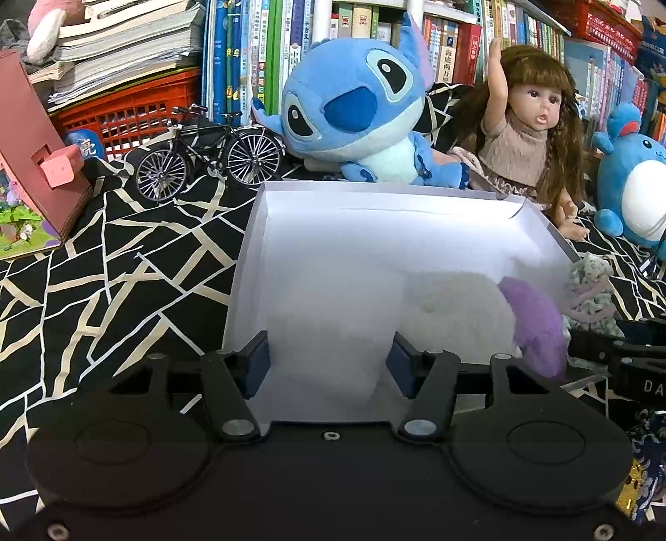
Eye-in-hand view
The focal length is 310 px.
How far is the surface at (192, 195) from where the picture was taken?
~0.325 meters
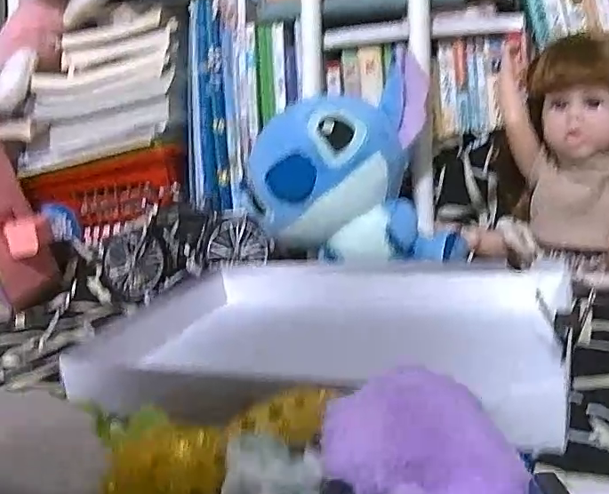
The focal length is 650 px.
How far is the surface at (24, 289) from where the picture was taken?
~0.660 meters
